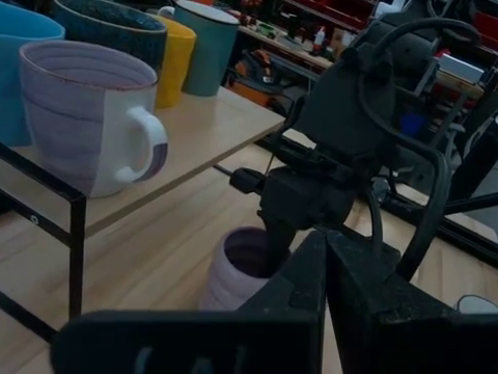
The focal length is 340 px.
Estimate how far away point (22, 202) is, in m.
0.25
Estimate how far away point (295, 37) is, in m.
3.20
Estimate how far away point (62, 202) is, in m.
0.23
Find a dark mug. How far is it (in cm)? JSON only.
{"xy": [101, 22], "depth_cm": 29.5}
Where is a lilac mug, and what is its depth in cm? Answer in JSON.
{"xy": [99, 133], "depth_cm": 23.1}
